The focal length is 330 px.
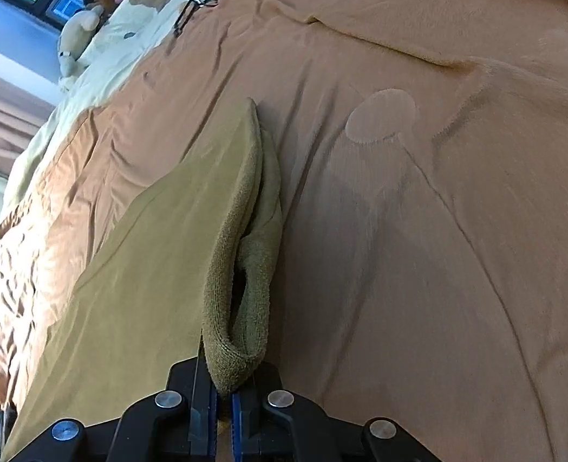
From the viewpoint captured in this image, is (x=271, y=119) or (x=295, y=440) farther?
(x=271, y=119)

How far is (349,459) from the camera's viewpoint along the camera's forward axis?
0.065m

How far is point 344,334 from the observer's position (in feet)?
0.528

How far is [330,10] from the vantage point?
28.5 cm

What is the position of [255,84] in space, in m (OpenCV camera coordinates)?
(-0.022, -0.138, 0.303)

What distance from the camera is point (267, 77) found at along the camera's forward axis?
297 mm

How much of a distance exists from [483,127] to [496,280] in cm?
8.0

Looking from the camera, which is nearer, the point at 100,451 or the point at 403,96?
the point at 100,451

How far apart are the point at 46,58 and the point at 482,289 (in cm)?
172.4

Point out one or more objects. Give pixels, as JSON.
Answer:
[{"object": "cloth", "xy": [161, 261]}]

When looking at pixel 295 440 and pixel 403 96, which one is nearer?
pixel 295 440

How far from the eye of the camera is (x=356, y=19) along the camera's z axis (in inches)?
10.02

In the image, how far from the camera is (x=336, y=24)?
0.870 feet

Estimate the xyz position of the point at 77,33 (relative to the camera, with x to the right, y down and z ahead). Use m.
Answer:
(-0.837, -0.874, 1.091)

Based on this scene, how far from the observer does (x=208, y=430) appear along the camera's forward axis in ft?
0.223

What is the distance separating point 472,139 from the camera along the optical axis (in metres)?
0.154

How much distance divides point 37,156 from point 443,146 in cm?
122.3

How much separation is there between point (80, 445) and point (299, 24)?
373mm
